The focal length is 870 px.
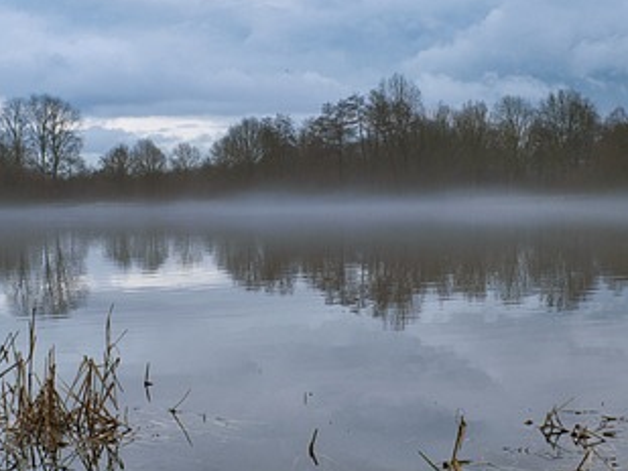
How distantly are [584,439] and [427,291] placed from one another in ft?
32.7

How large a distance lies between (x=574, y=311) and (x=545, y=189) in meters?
65.0

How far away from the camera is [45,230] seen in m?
49.1

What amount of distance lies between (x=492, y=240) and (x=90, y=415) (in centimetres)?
2482

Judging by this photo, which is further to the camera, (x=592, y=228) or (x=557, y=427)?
(x=592, y=228)

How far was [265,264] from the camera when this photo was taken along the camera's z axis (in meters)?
23.0

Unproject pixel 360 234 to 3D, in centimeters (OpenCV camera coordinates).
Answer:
(195, -2, 3654)

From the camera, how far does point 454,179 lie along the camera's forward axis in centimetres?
8047

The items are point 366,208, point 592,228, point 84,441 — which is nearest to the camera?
point 84,441

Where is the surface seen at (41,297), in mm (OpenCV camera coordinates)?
(-5399, 1234, 17051)

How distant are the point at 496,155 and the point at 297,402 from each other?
75.2 meters

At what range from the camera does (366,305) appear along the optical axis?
581 inches

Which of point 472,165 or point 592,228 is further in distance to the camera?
point 472,165

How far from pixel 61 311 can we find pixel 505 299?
25.5 feet

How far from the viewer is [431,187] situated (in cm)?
8062

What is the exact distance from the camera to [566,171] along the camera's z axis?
78.4 metres

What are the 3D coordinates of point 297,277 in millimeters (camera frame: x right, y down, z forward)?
(-372, 953, 19617)

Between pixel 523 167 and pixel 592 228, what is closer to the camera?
pixel 592 228

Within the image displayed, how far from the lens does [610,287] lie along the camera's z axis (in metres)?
16.7

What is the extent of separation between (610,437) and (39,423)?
177 inches

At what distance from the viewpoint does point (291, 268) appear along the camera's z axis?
2158cm

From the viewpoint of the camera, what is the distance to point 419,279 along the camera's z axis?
18670 millimetres

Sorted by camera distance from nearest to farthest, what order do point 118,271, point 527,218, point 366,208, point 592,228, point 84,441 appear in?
1. point 84,441
2. point 118,271
3. point 592,228
4. point 527,218
5. point 366,208
